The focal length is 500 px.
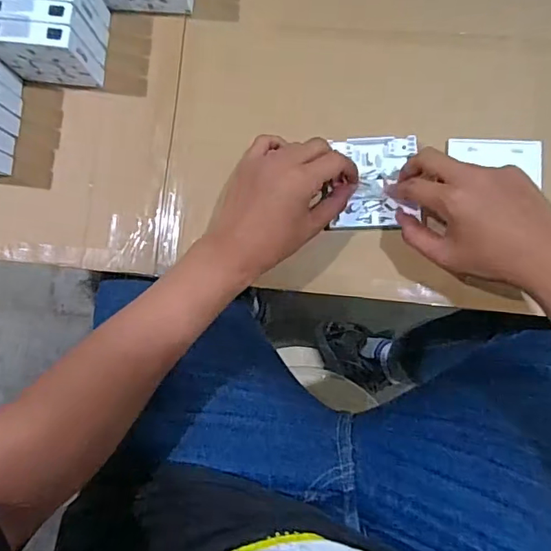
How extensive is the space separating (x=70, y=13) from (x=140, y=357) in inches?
12.26

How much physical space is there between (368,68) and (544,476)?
414mm

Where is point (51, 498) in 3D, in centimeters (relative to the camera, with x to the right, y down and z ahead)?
(-16.2, 16.0, 36.7)

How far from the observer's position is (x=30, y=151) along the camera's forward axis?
51.3cm

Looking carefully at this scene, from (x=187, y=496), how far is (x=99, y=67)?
0.408 m

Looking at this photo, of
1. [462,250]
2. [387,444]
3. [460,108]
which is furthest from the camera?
[460,108]

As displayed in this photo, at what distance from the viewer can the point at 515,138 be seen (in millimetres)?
492

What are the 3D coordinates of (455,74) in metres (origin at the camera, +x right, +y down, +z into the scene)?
(0.182, -0.204, 0.506)

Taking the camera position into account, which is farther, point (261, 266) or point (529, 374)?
point (529, 374)

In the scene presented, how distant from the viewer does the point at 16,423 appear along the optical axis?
0.351 m

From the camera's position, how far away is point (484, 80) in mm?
499

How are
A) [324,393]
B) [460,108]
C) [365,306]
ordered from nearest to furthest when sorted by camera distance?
1. [460,108]
2. [324,393]
3. [365,306]

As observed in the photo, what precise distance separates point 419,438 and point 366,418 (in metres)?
0.052

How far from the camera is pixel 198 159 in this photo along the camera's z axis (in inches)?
20.33

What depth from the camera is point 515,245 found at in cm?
37.8

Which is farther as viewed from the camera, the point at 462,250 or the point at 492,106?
the point at 492,106

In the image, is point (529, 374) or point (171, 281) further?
point (529, 374)

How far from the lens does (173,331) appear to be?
0.401 meters

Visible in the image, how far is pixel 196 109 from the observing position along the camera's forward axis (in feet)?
1.688

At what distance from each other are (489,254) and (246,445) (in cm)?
25.1

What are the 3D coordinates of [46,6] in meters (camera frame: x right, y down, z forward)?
(-0.205, -0.241, 0.429)

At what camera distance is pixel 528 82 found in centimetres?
48.4

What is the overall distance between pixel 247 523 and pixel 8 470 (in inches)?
6.84
